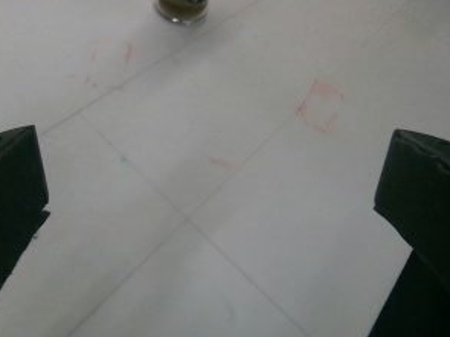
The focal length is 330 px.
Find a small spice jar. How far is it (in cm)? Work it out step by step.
Pixel: (186, 9)
Edge pixels: (156, 5), (206, 5)
Apparent size = 206 - 156 = 50 px
Physical size ≈ 3.8 cm
Depth = focal length · physical size / apparent size = 330 · 3.8 / 50 = 25.1 cm
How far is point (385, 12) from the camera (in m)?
0.31
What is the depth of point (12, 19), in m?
0.22
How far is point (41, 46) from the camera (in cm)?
21.7
